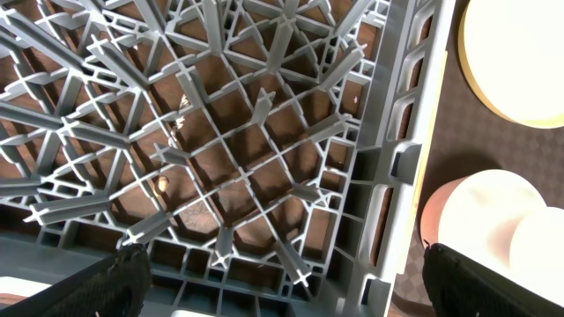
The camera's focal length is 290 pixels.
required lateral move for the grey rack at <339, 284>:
Right
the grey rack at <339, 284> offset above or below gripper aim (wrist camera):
135 mm down
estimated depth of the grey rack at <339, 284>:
247 mm
